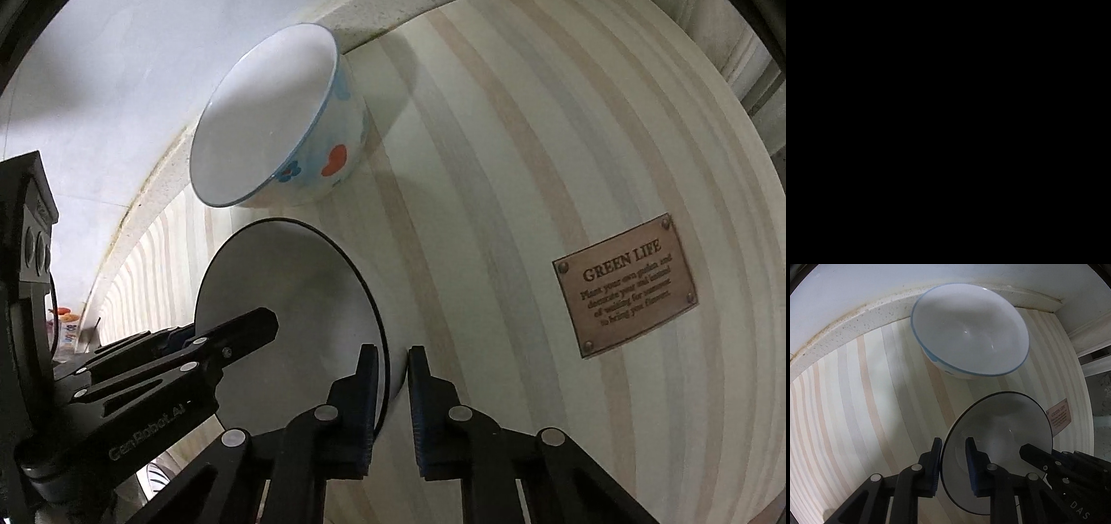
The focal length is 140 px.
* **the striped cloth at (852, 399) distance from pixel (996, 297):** 8.9 inches.
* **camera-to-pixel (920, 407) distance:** 6.4 inches.
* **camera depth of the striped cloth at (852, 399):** 5.9 inches.
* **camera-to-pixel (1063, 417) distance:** 7.5 inches.
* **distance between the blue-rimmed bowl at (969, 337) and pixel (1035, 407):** 4.9 inches.
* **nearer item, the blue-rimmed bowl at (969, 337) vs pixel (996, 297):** Pixel (996, 297).
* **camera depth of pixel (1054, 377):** 7.9 inches.
